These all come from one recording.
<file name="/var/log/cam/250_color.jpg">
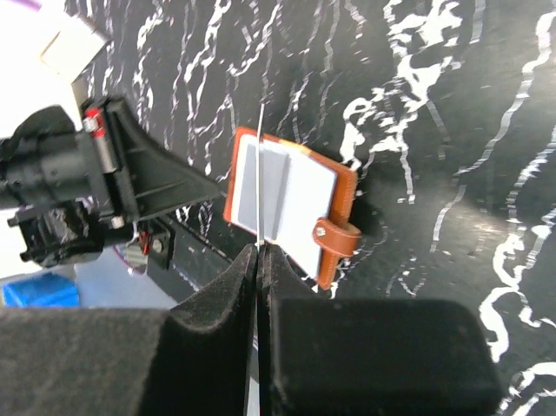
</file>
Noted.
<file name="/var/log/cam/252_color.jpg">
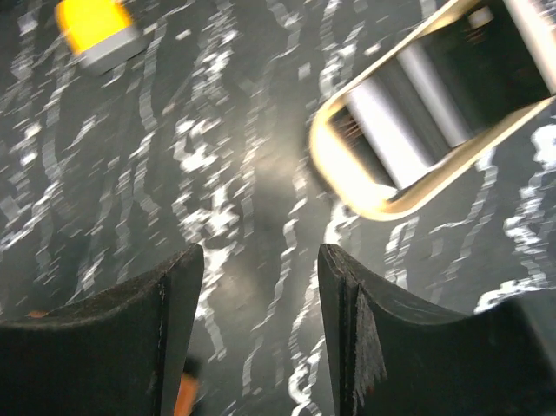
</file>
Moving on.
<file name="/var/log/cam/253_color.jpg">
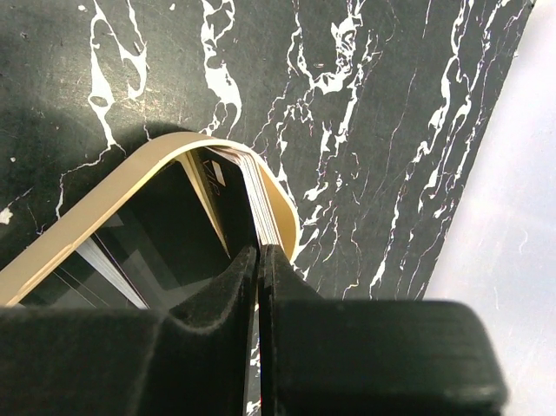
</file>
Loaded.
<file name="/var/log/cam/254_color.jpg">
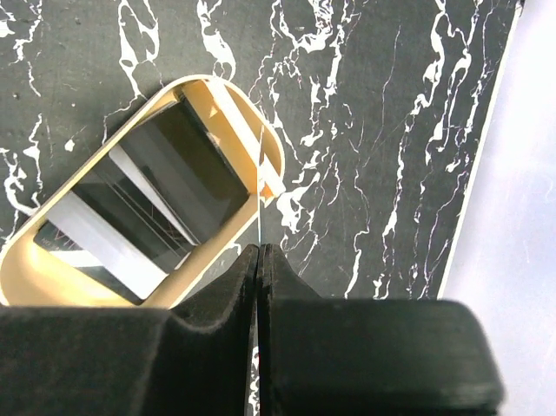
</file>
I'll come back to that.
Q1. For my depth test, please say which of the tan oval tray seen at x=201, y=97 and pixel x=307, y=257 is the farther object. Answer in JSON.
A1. {"answer": "pixel x=307, y=257"}

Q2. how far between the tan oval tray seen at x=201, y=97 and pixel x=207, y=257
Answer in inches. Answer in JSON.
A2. {"answer_in": 4.3}

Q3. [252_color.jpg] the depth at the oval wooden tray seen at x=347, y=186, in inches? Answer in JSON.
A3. {"answer_in": 10.6}

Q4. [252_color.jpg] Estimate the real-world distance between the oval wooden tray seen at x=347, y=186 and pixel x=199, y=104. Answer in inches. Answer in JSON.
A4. {"answer_in": 5.4}

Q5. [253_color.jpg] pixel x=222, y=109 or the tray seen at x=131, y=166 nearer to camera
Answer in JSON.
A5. {"answer": "tray seen at x=131, y=166"}

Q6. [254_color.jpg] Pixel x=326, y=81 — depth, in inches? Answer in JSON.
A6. {"answer_in": 11.4}

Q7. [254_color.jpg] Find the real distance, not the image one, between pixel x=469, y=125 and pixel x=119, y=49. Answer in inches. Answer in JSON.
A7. {"answer_in": 14.0}

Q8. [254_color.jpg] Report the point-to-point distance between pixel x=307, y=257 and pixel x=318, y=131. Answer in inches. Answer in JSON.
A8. {"answer_in": 4.7}

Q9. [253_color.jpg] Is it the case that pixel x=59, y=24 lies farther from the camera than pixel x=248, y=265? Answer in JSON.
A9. {"answer": true}

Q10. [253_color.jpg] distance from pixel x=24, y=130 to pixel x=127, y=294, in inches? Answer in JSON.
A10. {"answer_in": 3.5}

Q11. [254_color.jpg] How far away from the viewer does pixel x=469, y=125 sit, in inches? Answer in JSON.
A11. {"answer_in": 15.0}

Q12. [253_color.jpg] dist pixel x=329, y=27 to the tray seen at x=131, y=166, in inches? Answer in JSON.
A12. {"answer_in": 6.0}

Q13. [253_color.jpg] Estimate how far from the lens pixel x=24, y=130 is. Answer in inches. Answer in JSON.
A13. {"answer_in": 5.7}

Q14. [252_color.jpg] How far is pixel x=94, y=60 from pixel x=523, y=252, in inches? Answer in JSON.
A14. {"answer_in": 15.3}

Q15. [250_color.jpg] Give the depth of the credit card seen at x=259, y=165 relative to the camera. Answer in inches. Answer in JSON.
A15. {"answer_in": 12.9}

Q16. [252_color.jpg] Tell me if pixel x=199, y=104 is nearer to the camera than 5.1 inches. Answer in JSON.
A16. {"answer": false}

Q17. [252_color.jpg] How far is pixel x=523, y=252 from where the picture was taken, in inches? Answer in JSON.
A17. {"answer_in": 11.7}

